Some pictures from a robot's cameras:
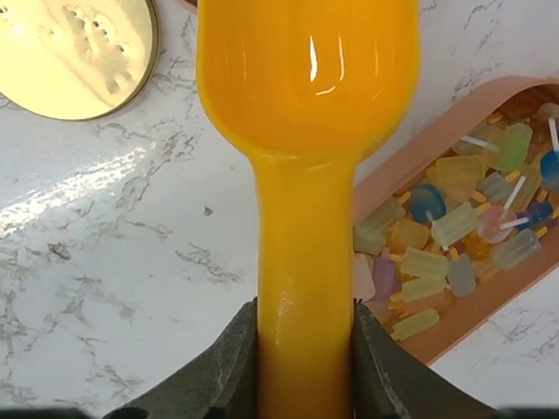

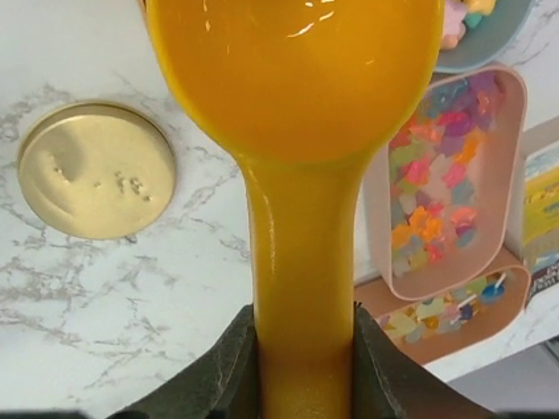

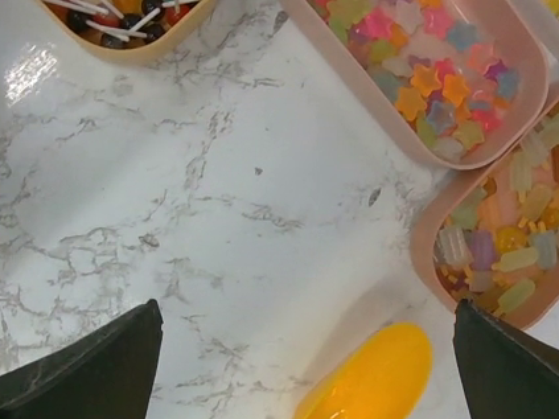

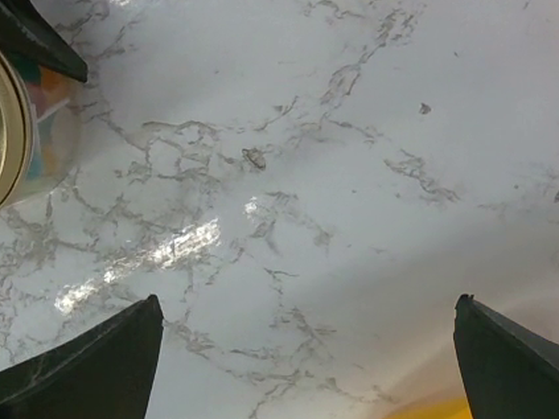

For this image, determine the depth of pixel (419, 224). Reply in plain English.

Depth: 250 millimetres.

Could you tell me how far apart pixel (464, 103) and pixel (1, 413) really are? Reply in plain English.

My estimate is 221 millimetres.

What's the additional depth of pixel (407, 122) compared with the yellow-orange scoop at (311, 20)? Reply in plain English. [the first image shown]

It's 156 millimetres farther away.

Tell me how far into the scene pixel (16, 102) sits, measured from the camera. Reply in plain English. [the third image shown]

I'd say 319 millimetres.

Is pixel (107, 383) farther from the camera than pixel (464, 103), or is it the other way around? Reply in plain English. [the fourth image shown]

Pixel (464, 103) lies farther out.

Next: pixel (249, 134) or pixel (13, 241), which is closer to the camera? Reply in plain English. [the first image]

Going with pixel (249, 134).

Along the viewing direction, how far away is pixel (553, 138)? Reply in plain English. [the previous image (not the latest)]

353 millimetres or so.

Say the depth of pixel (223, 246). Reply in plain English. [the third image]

Roughly 342 millimetres from the viewpoint.

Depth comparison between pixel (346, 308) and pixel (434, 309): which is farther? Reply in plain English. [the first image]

Pixel (434, 309) is further.

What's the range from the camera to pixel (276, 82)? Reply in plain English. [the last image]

241 millimetres, roughly.

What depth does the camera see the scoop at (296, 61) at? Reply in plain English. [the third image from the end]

That's 108 millimetres.

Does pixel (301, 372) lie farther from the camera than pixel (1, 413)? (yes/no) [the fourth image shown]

Yes.

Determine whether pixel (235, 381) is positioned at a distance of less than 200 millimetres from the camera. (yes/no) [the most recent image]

No.

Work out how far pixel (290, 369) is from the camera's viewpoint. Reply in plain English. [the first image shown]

About 115 millimetres from the camera.

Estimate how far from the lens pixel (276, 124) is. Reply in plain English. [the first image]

Approximately 128 millimetres.

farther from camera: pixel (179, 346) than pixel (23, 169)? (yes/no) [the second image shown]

Yes.

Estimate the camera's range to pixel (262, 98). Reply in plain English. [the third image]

The camera is 340 millimetres from pixel (262, 98).

